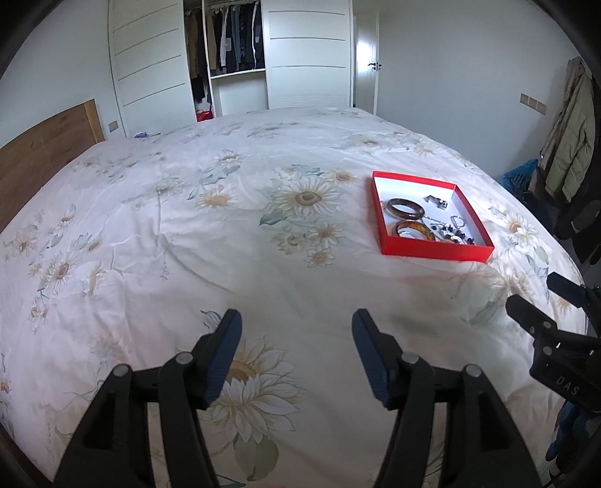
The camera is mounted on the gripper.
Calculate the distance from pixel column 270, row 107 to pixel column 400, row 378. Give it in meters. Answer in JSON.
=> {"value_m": 2.292}
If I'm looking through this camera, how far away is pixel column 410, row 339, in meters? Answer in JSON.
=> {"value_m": 0.232}
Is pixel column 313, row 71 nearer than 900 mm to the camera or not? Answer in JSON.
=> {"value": false}
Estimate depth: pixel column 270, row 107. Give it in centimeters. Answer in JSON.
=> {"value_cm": 184.6}
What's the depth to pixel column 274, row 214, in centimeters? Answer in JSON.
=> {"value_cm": 41.2}
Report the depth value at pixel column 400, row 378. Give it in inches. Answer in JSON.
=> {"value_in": 2.6}
